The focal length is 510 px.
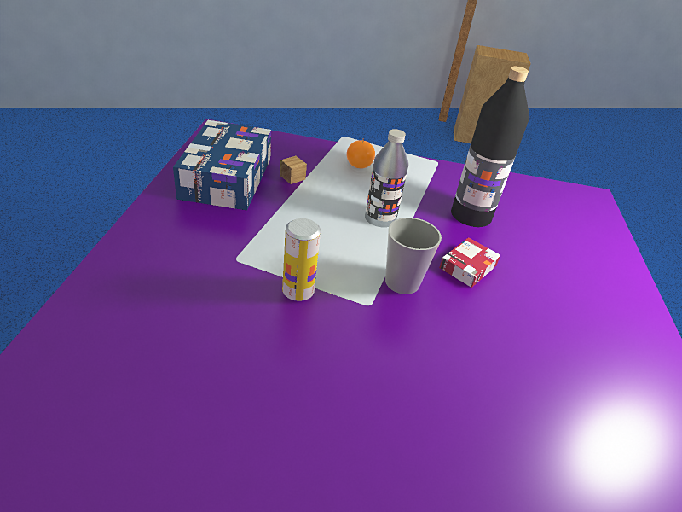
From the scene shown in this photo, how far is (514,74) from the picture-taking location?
2.919 ft

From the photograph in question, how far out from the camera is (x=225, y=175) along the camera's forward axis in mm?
967

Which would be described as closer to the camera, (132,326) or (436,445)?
(436,445)

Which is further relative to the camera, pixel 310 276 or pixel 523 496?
pixel 310 276

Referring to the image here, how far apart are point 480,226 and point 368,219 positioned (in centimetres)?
23.6

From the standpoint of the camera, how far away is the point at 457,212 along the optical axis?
1.06 meters

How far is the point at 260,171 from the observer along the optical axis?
3.561ft

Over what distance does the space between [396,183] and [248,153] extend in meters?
0.31

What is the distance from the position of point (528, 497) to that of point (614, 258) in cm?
58.9

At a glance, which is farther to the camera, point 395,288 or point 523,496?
point 395,288

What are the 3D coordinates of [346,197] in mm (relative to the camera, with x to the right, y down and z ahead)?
(12, -124, 1089)

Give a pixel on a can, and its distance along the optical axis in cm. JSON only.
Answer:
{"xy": [300, 258], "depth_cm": 77.3}

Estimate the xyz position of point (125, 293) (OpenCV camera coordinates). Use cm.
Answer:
(-34.0, 5.9, 80.8)

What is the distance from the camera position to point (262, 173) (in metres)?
1.12

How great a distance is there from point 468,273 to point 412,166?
408 millimetres

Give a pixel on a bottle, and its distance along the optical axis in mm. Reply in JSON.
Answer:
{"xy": [387, 181], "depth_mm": 953}

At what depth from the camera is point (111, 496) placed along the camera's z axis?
22.45 inches

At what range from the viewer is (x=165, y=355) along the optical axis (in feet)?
2.38

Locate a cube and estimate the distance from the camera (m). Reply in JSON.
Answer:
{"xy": [293, 170], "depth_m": 1.086}

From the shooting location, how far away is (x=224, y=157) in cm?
101.6
